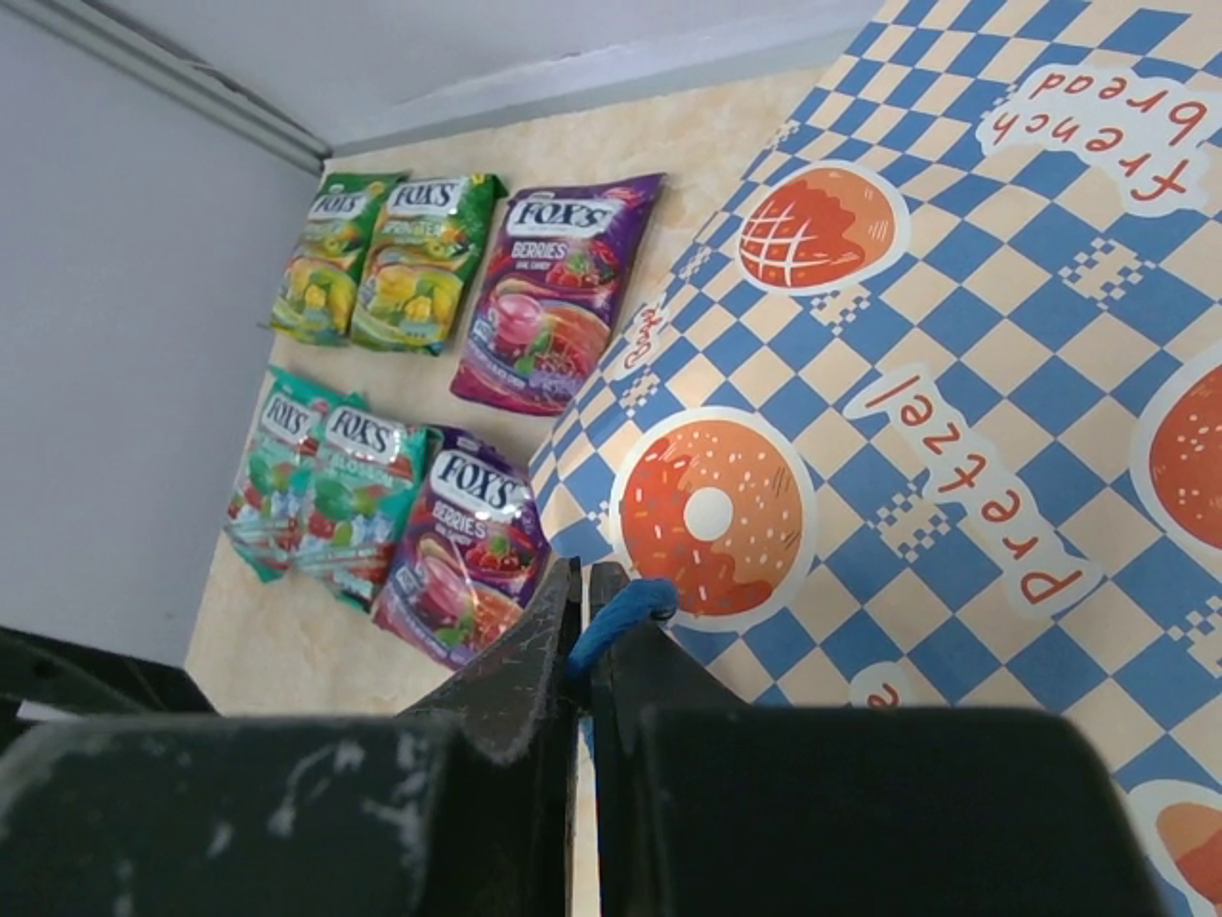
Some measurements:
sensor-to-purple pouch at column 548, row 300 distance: 472 mm
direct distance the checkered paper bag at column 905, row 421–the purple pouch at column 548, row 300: 341 mm
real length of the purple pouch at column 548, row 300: 157 mm
